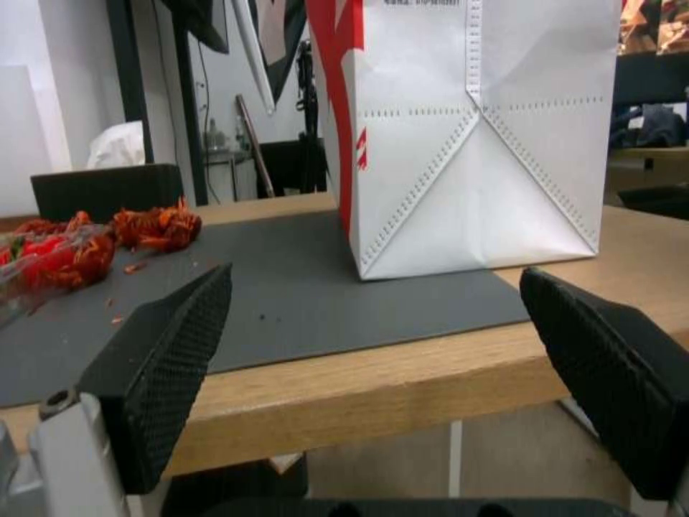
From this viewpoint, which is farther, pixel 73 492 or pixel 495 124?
pixel 495 124

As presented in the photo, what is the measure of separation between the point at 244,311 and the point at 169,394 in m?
0.17

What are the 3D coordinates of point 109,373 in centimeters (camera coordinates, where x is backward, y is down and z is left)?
(-7.4, 1.8, 5.0)

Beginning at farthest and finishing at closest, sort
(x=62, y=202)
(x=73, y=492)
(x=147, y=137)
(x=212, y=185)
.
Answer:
(x=212, y=185) > (x=147, y=137) > (x=62, y=202) > (x=73, y=492)

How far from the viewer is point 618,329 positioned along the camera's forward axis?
82mm

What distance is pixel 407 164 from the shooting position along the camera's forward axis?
0.27 m

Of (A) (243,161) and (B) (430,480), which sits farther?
(A) (243,161)

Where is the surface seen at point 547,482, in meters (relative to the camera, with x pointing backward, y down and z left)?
(-1.086, 0.527, -0.636)

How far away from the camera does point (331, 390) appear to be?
0.554 feet

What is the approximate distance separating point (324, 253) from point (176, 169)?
20.49 inches

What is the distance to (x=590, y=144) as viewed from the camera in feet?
0.87

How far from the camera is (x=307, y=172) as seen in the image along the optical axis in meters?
2.38

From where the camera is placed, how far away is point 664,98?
1071 millimetres

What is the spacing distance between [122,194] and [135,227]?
0.869 feet

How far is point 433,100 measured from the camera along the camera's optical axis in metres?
0.26

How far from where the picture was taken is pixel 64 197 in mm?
652

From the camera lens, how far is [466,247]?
27.8 cm

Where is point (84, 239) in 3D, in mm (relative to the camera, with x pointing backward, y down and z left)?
(-355, -15, 269)

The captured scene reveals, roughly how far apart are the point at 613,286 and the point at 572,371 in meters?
0.19

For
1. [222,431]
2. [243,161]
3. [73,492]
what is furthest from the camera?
[243,161]

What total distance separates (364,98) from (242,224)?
34.9 centimetres

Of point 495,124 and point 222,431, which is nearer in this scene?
point 222,431

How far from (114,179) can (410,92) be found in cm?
64.0
